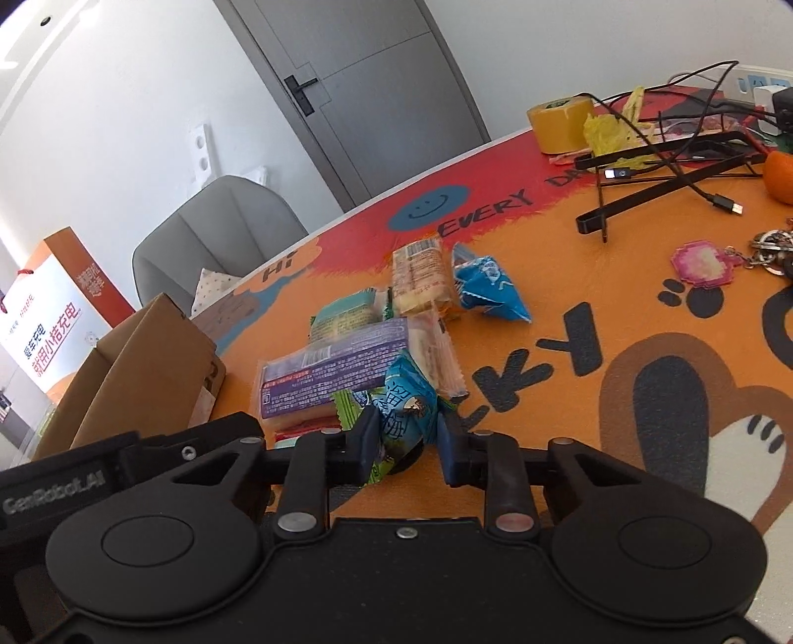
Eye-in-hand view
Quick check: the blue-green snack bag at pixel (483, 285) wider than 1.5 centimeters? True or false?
true
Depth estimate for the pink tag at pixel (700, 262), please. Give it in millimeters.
163 millimeters from the camera.
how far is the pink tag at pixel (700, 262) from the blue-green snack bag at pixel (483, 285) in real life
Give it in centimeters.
roughly 13.4 centimeters
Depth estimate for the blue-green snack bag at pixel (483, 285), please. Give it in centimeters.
Close to 19.8 centimeters.
